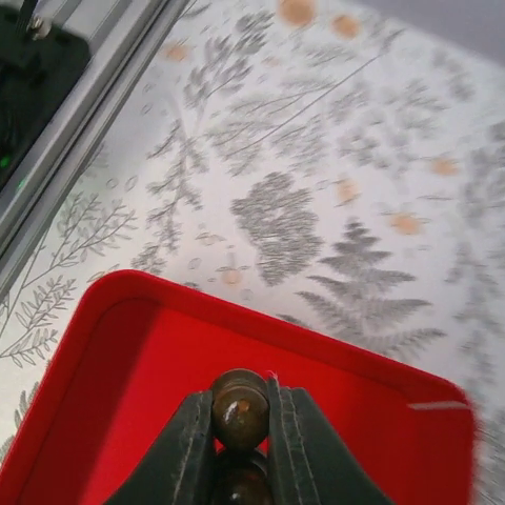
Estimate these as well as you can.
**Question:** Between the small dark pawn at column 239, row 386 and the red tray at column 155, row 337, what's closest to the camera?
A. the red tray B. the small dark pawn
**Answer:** B. the small dark pawn

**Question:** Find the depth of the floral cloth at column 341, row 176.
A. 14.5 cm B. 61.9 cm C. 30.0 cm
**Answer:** C. 30.0 cm

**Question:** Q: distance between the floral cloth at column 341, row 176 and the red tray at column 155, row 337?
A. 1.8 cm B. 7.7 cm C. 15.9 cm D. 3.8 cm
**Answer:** C. 15.9 cm

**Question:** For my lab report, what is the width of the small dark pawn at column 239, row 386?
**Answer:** 1.1 cm

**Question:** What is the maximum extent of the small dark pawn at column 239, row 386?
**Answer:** 1.6 cm

